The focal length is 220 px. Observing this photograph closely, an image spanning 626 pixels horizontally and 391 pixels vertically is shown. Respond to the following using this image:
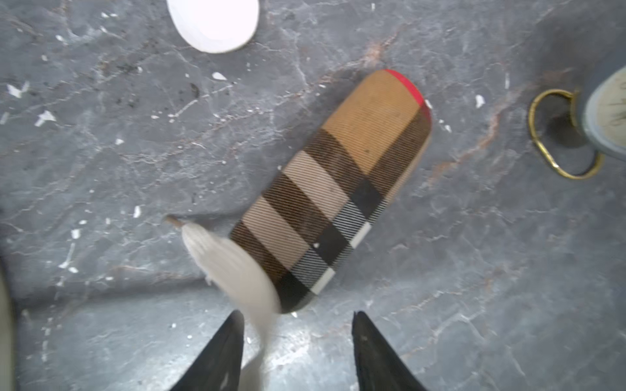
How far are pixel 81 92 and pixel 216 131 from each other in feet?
0.292

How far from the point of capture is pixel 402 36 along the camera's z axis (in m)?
0.178

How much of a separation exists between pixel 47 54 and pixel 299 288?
21.3 cm

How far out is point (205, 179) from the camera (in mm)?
149

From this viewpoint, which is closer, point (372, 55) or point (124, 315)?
point (124, 315)

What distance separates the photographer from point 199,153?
0.150 m

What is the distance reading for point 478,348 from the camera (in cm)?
16.1

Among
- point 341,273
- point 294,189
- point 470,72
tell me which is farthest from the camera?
point 470,72

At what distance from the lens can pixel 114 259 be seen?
0.137 metres

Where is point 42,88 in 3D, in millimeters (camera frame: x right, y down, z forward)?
(-167, -65, 141)

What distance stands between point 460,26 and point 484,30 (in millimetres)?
23

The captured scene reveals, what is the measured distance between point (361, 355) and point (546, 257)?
0.202 metres

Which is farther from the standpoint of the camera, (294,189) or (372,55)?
(372,55)

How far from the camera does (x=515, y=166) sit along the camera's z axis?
0.591 feet

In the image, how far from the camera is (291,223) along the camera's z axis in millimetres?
119

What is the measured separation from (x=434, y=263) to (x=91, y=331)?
23.0cm

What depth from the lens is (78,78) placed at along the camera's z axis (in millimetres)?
144

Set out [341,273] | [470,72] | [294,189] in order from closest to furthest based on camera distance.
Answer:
[294,189] < [341,273] < [470,72]

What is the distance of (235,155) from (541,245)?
24.8cm

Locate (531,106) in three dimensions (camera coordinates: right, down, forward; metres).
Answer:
(0.196, -0.071, 0.187)

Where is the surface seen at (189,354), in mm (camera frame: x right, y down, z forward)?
(-70, 93, 137)

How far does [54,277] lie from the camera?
13.2cm
